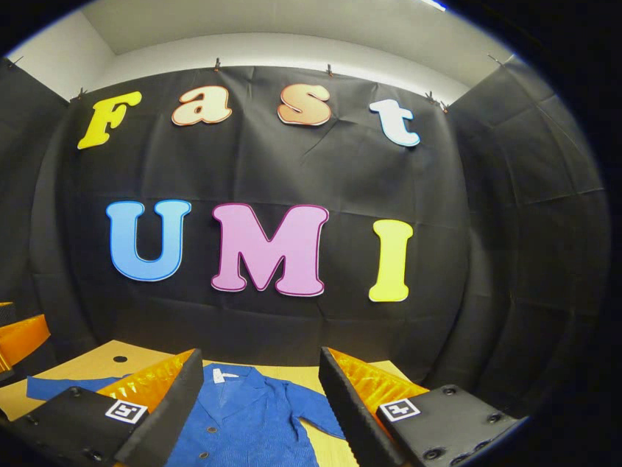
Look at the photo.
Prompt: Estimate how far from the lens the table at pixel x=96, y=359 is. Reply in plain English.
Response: The depth is 17.0 inches.

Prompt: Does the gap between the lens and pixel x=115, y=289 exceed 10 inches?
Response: Yes

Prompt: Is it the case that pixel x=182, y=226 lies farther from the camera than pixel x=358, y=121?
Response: No

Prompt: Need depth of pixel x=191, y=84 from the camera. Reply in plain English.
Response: Approximately 29.9 inches.

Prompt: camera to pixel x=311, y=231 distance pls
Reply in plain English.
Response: The camera is 29.3 inches from pixel x=311, y=231.

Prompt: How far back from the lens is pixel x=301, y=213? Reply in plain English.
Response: The depth is 29.4 inches.

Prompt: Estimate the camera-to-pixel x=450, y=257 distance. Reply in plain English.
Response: Depth: 33.2 inches.

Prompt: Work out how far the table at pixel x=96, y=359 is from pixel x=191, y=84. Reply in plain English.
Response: 52.2 inches or so.

